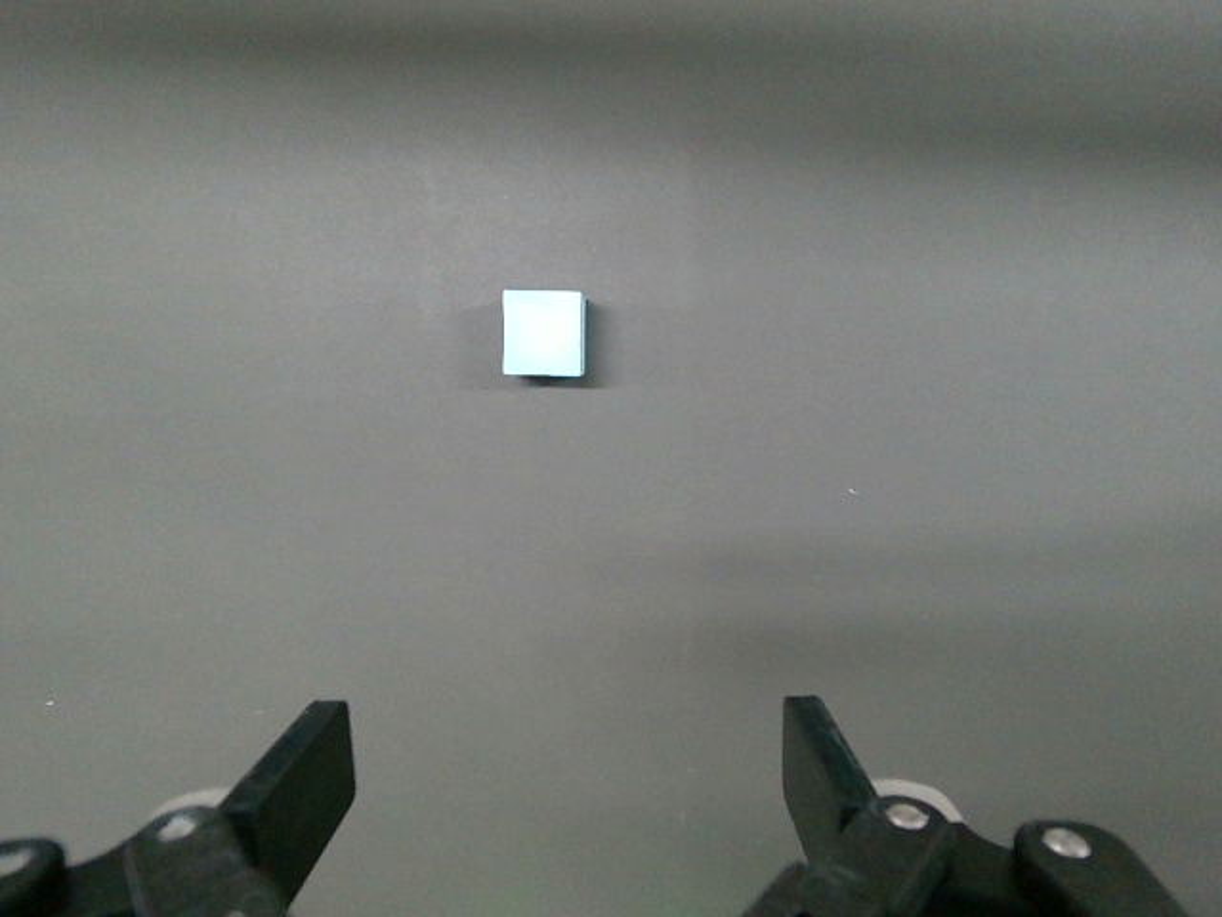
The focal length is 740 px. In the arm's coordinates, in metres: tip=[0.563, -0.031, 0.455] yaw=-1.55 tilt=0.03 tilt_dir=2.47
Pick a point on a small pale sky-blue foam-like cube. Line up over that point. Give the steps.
Small pale sky-blue foam-like cube: at (545, 319)
Where the gripper would land: (616, 479)
Error right in the image: about -0.047 m
Error up in the image: about 0.127 m
Image right, in the arm's axes = (cos(yaw), sin(yaw)) = (cos(-1.55), sin(-1.55)) = (0.021, -1.000)
Image up, in the arm's axes = (-sin(yaw), cos(yaw)) = (1.000, 0.021)
Move = error right * image right + error up * image up = -0.047 * (0.021, -1.000) + 0.127 * (1.000, 0.021) = (0.126, 0.050) m
Target = tip + move = (0.563, -0.031) + (0.126, 0.050) = (0.689, 0.019) m
Length of the move = sqrt(0.126^2 + 0.050^2) = 0.136 m
Lined up before moving (within 0.02 m)? 0.136 >= 0.02, so no
